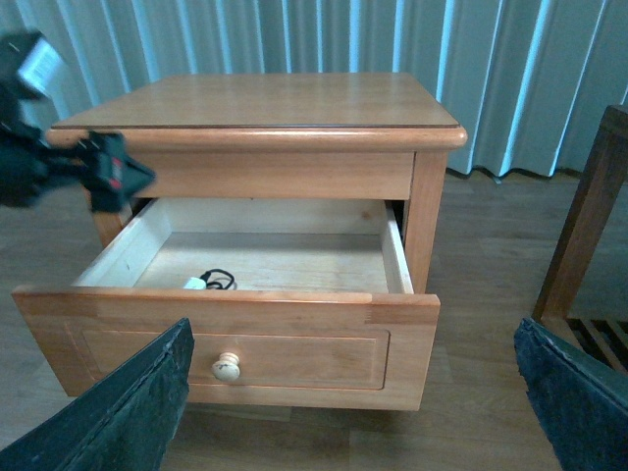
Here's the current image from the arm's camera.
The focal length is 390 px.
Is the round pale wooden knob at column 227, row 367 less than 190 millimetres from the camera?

nope

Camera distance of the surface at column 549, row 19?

1226 millimetres

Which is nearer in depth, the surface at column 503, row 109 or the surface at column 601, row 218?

the surface at column 601, row 218

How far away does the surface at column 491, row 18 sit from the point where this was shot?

1227 millimetres

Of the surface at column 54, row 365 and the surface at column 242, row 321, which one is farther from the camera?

the surface at column 54, row 365

